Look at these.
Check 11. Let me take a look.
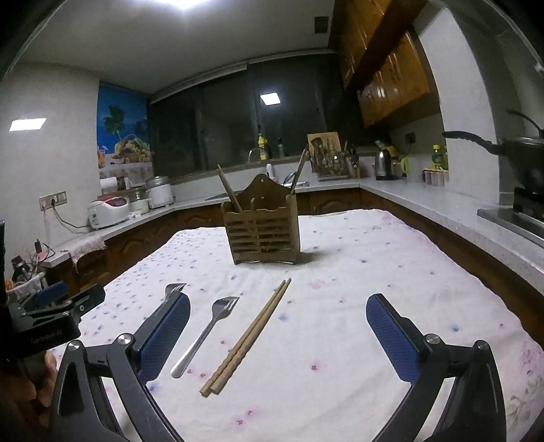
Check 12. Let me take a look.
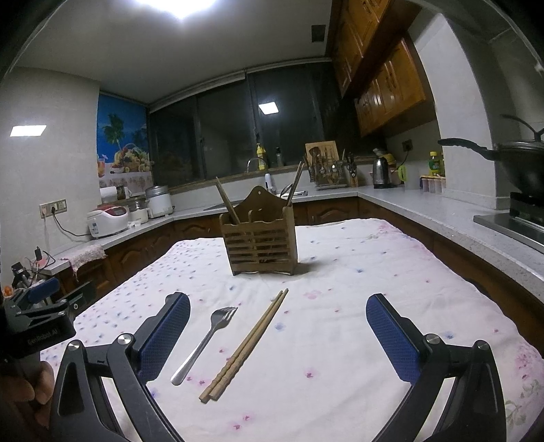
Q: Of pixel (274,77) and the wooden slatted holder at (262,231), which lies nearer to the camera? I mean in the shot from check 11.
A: the wooden slatted holder at (262,231)
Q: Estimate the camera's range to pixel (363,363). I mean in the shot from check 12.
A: about 0.17 meters
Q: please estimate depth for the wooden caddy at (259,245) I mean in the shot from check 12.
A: about 0.45 meters
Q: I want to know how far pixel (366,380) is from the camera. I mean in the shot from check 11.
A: about 0.14 meters
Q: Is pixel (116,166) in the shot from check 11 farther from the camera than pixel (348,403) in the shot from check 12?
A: yes
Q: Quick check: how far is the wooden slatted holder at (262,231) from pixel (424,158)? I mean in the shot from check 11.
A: about 1.54 meters
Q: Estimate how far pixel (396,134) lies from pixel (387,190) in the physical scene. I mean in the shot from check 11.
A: about 1.26 meters
